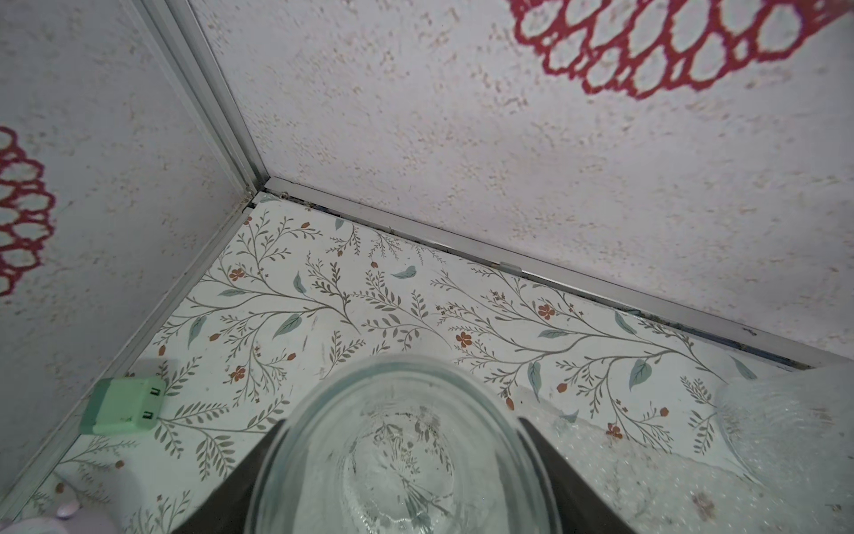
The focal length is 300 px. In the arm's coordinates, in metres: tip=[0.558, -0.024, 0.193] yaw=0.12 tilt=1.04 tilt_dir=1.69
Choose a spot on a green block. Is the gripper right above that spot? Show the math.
Green block: pixel (126, 401)
Where the gripper would land: (408, 455)
Gap right in the image ~ -0.234 m
Gap up in the image ~ 0.036 m
Image right, in the arm's axes = (cos(yaw), sin(yaw)) = (cos(0.12), sin(0.12)) = (0.993, 0.120)
Image up, in the arm's axes = (-sin(yaw), cos(yaw)) = (-0.120, 0.993)
Move = gap right * image right + gap up * image up = -0.234 * (0.993, 0.120) + 0.036 * (-0.120, 0.993) = (-0.237, 0.008) m
Goal = tip + move = (0.558, -0.024) + (-0.237, 0.008) = (0.321, -0.016) m
Length of the move = sqrt((-0.237)**2 + 0.008**2) = 0.237 m
Lined up (within 0.02 m)? 0.237 >= 0.02, so no
